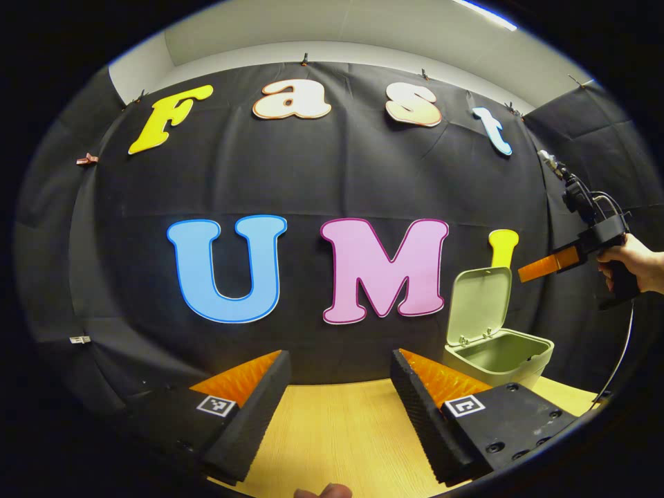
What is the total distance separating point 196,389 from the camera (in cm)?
7.4

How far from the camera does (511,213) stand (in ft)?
1.95

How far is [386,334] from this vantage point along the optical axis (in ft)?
1.86

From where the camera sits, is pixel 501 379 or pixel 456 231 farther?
pixel 456 231

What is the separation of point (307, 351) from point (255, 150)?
0.65 m

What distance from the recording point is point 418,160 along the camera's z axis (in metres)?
0.58

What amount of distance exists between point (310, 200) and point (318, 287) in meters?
0.24

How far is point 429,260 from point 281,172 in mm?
478

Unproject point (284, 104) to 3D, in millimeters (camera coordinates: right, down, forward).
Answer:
(-155, -529, 557)

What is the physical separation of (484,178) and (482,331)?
55.5 centimetres

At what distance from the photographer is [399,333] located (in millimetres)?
571

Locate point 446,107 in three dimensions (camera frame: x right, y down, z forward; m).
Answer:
(0.432, -0.623, 0.599)

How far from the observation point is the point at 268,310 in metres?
0.52

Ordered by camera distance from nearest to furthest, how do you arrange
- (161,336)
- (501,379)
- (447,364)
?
(501,379)
(447,364)
(161,336)

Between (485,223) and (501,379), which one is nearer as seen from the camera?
(501,379)

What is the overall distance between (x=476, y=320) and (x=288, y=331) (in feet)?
1.54

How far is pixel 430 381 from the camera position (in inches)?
3.47

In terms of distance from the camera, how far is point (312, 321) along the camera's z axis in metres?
0.55

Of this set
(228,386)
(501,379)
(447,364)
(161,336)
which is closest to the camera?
(228,386)

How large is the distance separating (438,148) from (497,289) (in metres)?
0.51

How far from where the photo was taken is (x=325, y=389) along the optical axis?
0.58 metres

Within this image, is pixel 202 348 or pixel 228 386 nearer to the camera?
pixel 228 386

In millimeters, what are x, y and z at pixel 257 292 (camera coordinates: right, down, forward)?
(-183, 121, 512)
